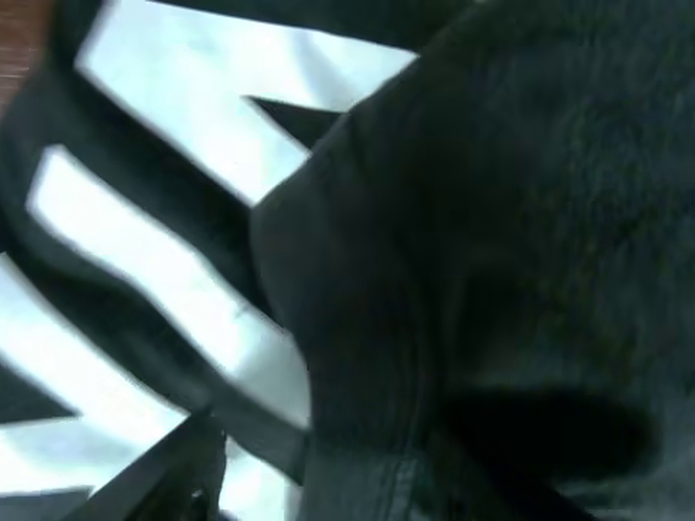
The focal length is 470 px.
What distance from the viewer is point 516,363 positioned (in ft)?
0.30

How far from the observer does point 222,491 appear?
99 mm

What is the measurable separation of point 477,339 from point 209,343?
51 millimetres

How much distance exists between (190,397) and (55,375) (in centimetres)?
2.7

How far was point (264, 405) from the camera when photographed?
9.2 centimetres

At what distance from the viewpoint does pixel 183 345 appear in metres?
0.09

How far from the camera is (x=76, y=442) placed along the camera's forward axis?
3.59 inches

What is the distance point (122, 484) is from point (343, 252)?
50 mm

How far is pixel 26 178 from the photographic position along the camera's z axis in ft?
0.27

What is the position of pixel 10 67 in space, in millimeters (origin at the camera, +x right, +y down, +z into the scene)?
(-83, -48, 111)

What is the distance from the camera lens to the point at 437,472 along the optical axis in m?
0.09

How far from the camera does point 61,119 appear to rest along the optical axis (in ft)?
0.26

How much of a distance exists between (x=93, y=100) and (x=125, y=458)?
2.70 inches

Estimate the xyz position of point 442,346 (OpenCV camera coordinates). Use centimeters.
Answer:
(1.8, 1.6, 9.0)
